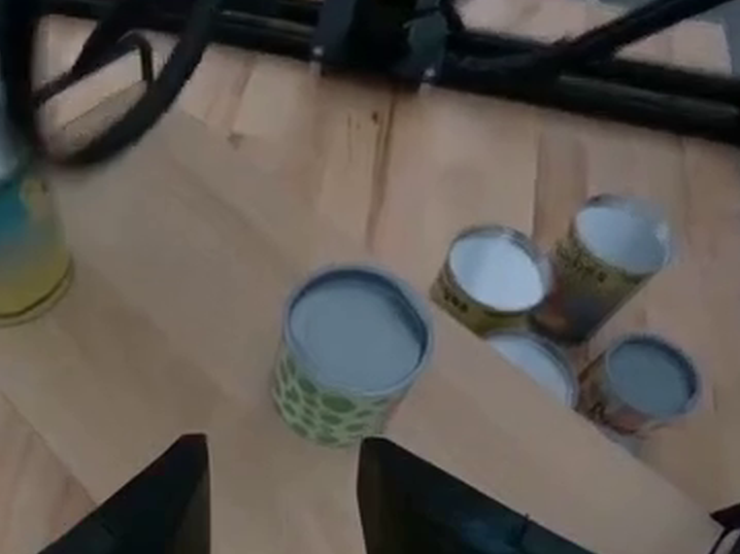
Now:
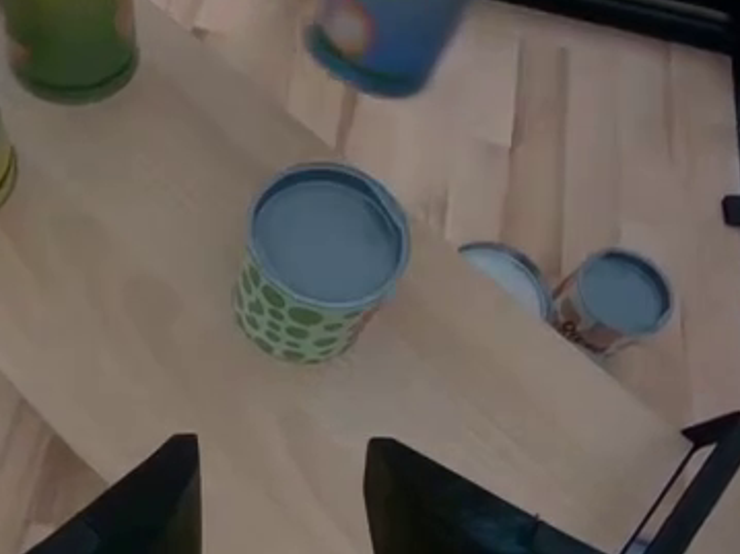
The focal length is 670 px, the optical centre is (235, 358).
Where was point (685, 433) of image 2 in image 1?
[715, 517]
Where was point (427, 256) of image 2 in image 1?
[452, 345]
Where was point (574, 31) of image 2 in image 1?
[589, 128]
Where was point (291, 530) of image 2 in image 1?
out of view
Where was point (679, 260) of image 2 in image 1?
[706, 343]
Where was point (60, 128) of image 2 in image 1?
[113, 232]
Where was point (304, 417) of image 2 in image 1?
[337, 498]
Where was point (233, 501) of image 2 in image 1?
out of view
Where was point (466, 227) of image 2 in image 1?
hidden
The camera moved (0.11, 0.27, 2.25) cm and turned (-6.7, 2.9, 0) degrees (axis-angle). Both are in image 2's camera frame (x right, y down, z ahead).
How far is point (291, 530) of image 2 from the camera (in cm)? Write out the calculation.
Match in image 1: out of view, so can't triangulate
Depth ≈ 26.9 cm
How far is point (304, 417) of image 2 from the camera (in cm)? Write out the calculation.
Match in image 1: (337, 498)
Lens distortion: small
With the camera's turn undone = (337, 498) rotated by (6.7, -2.9, 0) degrees = (301, 417)
Parallax in x = 301 − 304 = -3 px, too small to triangulate
Depth ≈ 28.7 cm
